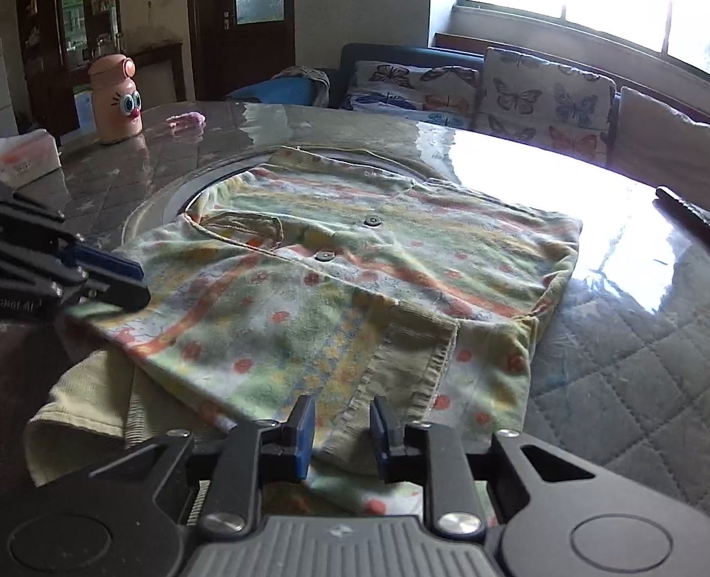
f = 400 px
In this picture, how far from the camera is the spot at pixel [167, 75]? Roughly is fine. -> About 2.4 meters.
Could you estimate how far the spot at pixel [477, 179] is from the camera? Roughly is fine. -> About 0.4 meters.
How far from the camera would you say the spot at pixel [122, 14] is? Roughly is fine. -> About 2.2 meters.
Which one is closer to the lens, the spot at pixel [583, 7] or the spot at pixel [199, 6], in this image? -> The spot at pixel [583, 7].
Work out how far the spot at pixel [100, 335] is from the camera's viewpoint. Roughly is fine. -> About 0.2 meters.
